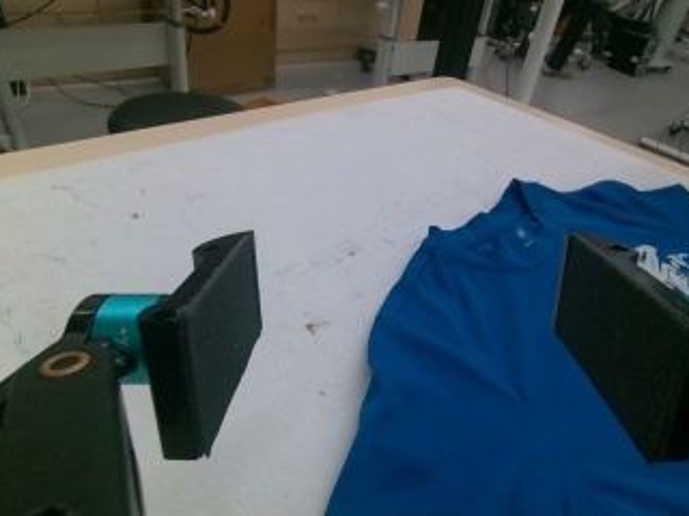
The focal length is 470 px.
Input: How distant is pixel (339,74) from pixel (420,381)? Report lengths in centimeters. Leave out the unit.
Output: 295.5
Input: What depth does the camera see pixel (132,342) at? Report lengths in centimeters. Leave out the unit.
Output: 7.6
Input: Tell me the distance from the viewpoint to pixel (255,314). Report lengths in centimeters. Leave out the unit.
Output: 10.3
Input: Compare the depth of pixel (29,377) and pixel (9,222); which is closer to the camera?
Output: pixel (29,377)
